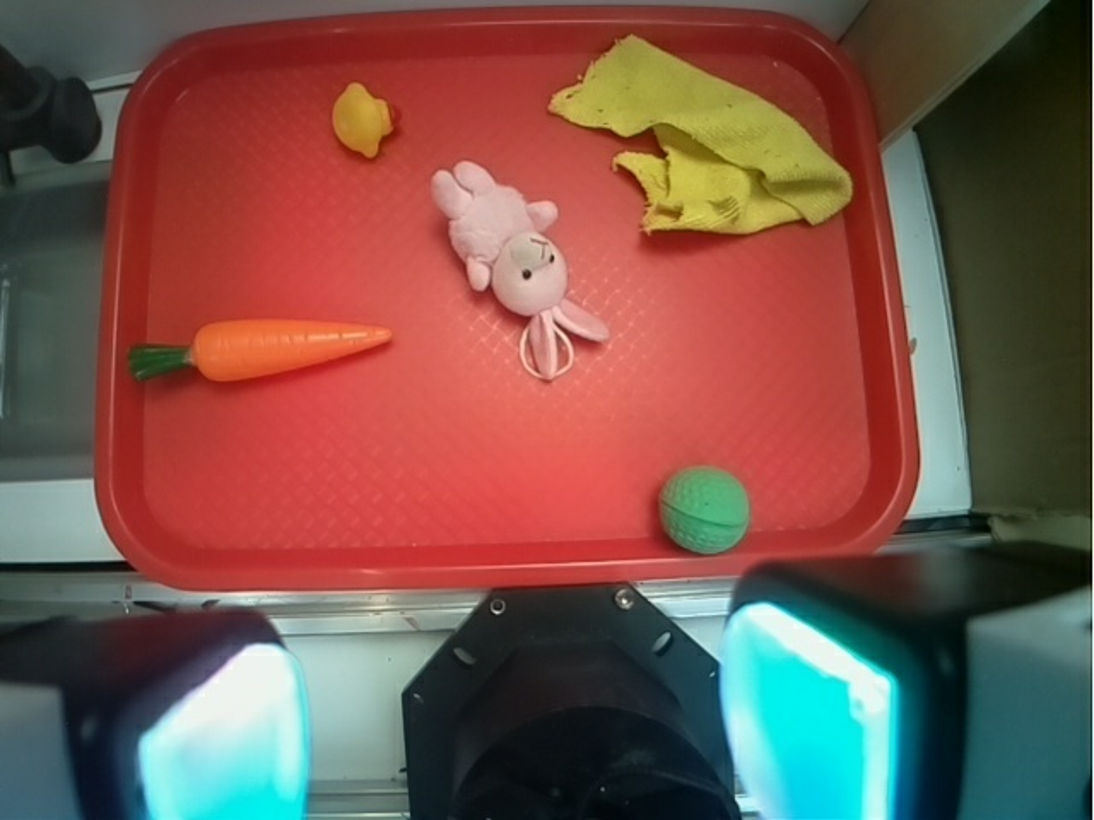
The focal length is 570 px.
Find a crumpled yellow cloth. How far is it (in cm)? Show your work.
Location: (720, 146)
Edges: (603, 53), (769, 226)
Span in pixels = sqrt((769 - 603)**2 + (226 - 53)**2) = 240 px
Real span ~ 12.6 cm
Depth = focal length * real span / span in pixels = 570 * 12.6 / 240 = 29.9 cm
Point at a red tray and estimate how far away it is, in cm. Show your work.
Location: (513, 515)
Edges: (102, 310), (899, 284)
Span in pixels = sqrt((899 - 102)**2 + (310 - 284)**2) = 797 px
Real span ~ 40.4 cm
Depth = focal length * real span / span in pixels = 570 * 40.4 / 797 = 28.9 cm
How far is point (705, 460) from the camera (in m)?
0.28
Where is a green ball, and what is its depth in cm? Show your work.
Location: (703, 511)
Edges: (660, 510), (749, 510)
Span in pixels = 749 - 660 = 89 px
Real span ~ 4.0 cm
Depth = focal length * real span / span in pixels = 570 * 4.0 / 89 = 25.6 cm
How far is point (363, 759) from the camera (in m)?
0.27
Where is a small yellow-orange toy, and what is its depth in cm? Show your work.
Location: (364, 120)
Edges: (335, 102), (384, 138)
Span in pixels = sqrt((384 - 335)**2 + (138 - 102)**2) = 61 px
Real span ~ 3.0 cm
Depth = focal length * real span / span in pixels = 570 * 3.0 / 61 = 28.0 cm
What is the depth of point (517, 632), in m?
0.26
